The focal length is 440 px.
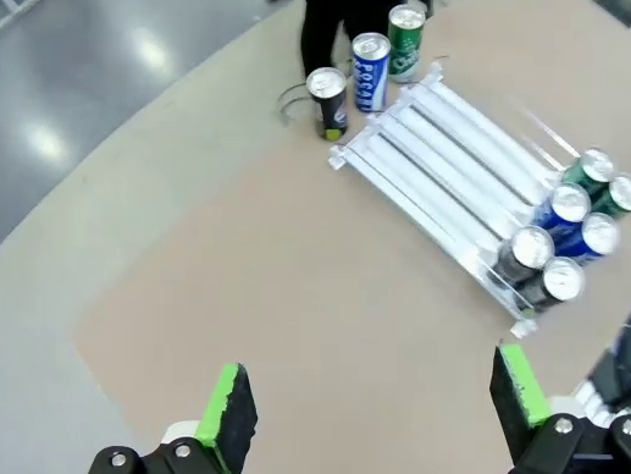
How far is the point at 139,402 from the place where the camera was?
57.3cm

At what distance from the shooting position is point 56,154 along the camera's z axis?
1.756m

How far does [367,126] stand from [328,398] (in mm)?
396

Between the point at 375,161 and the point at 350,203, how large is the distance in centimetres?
7.4

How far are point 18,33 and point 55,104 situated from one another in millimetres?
858

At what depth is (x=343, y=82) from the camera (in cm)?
57.1

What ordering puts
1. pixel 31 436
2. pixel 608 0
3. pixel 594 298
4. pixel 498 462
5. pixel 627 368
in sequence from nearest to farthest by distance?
pixel 498 462 < pixel 594 298 < pixel 627 368 < pixel 31 436 < pixel 608 0

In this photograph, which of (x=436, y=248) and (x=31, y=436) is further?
(x=31, y=436)

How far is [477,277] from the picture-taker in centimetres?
58.3

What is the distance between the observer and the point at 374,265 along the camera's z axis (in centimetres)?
60.8

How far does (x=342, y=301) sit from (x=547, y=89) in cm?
51.2

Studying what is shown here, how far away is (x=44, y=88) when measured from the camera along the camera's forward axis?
6.242 feet

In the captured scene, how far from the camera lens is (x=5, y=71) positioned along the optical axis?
78.55 inches

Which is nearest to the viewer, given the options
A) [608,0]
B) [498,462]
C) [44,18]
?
[498,462]

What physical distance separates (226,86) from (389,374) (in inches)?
60.83

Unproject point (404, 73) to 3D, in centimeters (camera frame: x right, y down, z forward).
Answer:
(14.2, -26.3, 67.0)

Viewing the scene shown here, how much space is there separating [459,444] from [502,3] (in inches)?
31.36

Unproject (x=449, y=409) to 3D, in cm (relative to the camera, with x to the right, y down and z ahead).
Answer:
(17.7, 23.1, 54.1)

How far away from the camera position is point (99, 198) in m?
1.657

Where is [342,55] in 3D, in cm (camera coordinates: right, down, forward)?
(10.8, -76.6, 176.4)

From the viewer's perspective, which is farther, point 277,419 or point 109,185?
point 109,185

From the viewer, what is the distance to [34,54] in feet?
6.569

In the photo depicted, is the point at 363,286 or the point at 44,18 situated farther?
the point at 44,18
